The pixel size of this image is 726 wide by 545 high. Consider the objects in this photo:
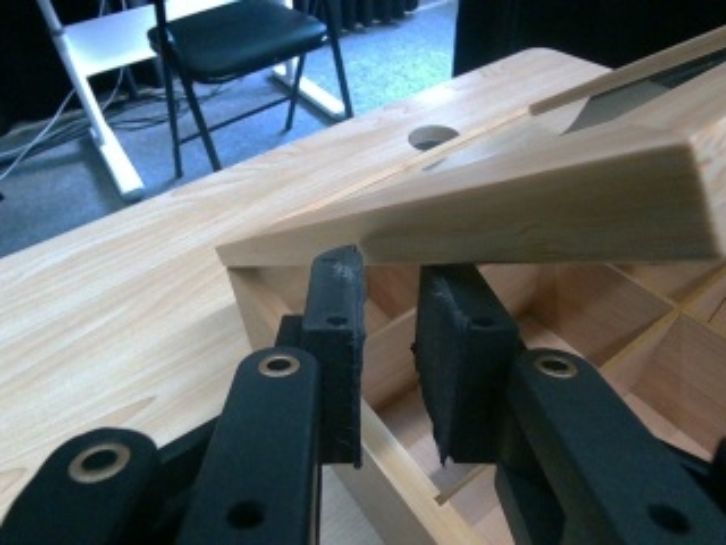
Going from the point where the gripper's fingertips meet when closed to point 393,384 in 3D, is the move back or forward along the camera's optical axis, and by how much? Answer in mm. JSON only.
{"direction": "forward", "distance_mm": 139}

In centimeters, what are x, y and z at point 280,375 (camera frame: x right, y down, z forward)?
(-1.2, 1.5, 6.9)

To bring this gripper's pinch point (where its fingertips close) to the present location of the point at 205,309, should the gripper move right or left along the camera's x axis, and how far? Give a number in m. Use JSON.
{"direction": "left", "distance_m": 0.111}

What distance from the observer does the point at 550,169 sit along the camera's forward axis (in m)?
0.069

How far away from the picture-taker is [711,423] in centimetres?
23.0

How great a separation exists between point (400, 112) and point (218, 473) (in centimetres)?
49.6

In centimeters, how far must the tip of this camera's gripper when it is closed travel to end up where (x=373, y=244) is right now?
1.6

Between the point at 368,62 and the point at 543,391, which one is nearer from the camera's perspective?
the point at 543,391

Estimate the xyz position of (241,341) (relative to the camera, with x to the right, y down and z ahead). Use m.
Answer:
(-0.076, 0.043, 0.306)

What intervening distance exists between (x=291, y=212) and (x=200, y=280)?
95 millimetres

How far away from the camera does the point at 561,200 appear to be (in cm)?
7.0

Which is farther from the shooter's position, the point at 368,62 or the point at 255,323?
the point at 368,62

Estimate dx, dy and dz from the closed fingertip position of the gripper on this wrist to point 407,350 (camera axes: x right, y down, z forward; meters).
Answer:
(0.016, 0.030, 0.125)

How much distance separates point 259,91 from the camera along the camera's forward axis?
1918 mm

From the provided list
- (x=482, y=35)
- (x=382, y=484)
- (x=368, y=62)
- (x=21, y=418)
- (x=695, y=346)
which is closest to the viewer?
(x=382, y=484)

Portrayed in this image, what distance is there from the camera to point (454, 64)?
4.828 ft

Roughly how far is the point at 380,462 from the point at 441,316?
0.105 m

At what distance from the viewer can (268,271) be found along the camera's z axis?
9.60 inches

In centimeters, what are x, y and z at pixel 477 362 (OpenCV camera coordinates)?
(1.8, 1.4, 7.7)

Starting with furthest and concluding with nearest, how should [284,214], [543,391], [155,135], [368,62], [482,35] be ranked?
[368,62] → [155,135] → [482,35] → [284,214] → [543,391]

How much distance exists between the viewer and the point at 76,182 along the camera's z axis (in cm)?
153.3

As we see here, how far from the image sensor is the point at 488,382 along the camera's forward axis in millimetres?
78

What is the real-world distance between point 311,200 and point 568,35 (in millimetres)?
1071

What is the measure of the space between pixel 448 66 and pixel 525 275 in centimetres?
193.7

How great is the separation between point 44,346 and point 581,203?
1.121 ft

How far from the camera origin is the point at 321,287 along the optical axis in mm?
90
